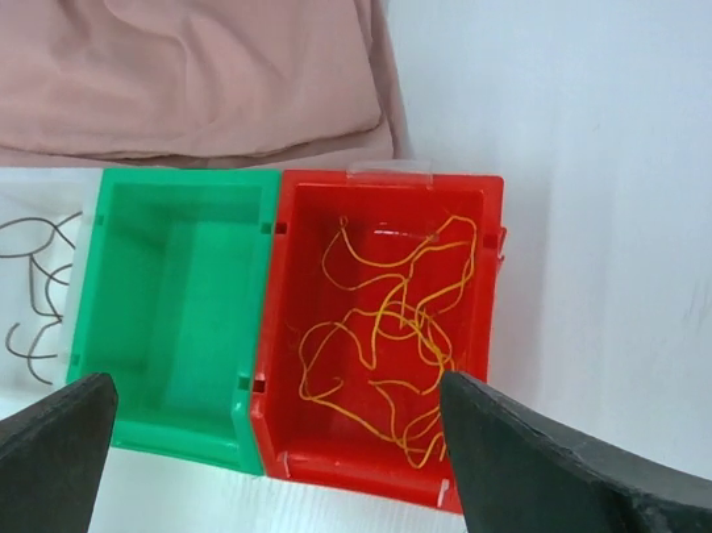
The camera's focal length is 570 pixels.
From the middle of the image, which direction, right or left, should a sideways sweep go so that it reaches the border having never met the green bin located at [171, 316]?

Right.

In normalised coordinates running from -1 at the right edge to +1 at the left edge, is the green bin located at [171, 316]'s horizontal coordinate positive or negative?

Positive.

